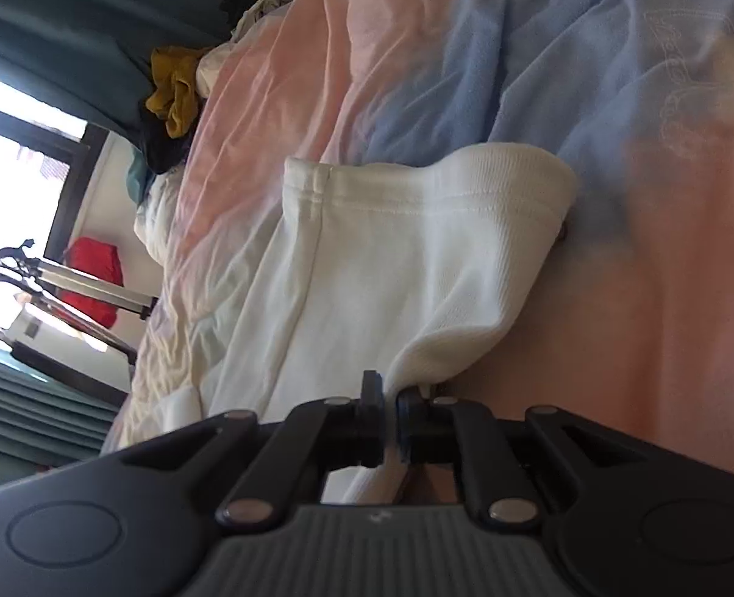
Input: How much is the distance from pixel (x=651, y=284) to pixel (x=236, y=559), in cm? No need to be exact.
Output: It's about 13 centimetres.
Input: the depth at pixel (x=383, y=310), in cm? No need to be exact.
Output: Roughly 21 centimetres.
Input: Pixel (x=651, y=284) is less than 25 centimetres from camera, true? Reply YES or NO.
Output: YES.
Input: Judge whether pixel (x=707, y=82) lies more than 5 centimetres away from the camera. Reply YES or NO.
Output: YES.
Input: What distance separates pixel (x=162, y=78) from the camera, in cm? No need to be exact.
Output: I'd say 104 centimetres.
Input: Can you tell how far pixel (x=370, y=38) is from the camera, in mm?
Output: Pixel (x=370, y=38) sits about 296 millimetres away.
